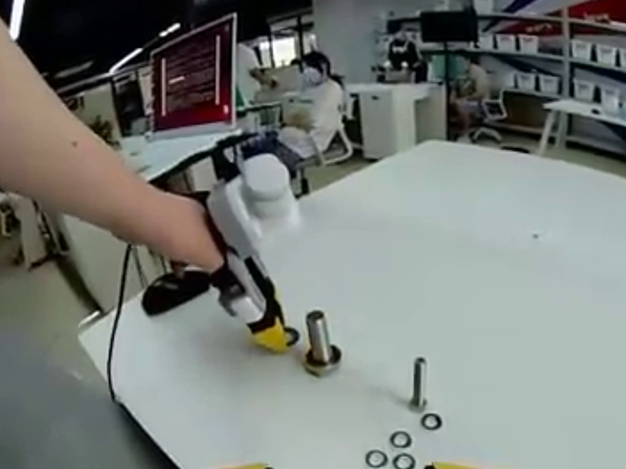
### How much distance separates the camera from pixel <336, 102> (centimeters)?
I'd estimate 249.5 cm.

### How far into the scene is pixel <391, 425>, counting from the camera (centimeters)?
The depth is 29.1 cm.

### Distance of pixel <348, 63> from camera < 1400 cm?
yes

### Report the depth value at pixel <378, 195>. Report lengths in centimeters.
80.0 cm or so.

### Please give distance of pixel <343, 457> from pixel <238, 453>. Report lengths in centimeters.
Looks like 9.4 cm.

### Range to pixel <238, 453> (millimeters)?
That's 285 mm.

